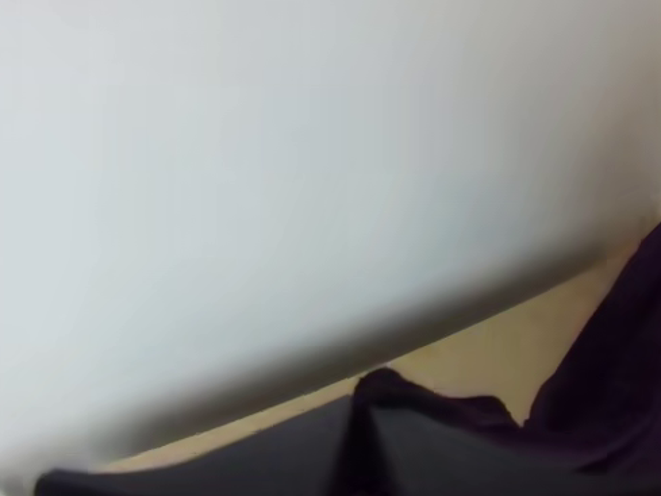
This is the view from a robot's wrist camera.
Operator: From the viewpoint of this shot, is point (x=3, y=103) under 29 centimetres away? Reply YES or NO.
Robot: NO
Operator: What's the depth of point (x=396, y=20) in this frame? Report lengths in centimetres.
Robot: 63.9 centimetres.
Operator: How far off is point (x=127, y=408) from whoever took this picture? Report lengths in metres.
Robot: It's roughly 0.807 metres from the lens.
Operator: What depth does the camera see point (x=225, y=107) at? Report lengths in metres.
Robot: That's 0.633 metres.
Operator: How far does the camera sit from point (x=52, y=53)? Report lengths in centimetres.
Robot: 52.2 centimetres.
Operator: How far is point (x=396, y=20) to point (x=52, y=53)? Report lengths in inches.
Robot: The distance is about 19.6 inches.
